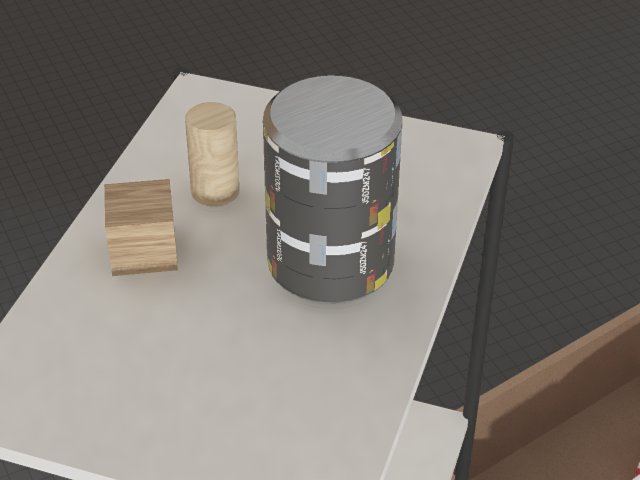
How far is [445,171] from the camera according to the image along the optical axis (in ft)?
2.670

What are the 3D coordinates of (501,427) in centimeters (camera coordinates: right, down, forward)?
(18.6, 19.2, 131.3)

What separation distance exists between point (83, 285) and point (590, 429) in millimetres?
802

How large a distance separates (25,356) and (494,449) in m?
0.739

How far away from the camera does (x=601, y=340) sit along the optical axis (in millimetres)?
1338

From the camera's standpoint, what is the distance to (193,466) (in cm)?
64.0

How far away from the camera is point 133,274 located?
742mm

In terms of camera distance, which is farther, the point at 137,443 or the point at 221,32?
the point at 221,32

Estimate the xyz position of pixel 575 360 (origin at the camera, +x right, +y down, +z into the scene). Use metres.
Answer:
(0.265, 0.125, 1.328)

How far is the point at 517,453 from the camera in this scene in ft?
4.473

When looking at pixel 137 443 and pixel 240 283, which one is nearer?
pixel 137 443

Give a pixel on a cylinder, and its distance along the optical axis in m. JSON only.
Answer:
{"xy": [212, 153], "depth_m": 0.758}

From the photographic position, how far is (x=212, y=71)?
189.1cm

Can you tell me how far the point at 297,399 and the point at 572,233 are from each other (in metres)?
1.017

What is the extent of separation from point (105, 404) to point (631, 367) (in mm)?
882

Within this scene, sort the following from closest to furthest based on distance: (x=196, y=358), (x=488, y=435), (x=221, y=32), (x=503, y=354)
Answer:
(x=196, y=358) < (x=488, y=435) < (x=503, y=354) < (x=221, y=32)

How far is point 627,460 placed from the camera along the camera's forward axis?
1357 mm

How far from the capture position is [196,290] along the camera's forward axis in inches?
28.84
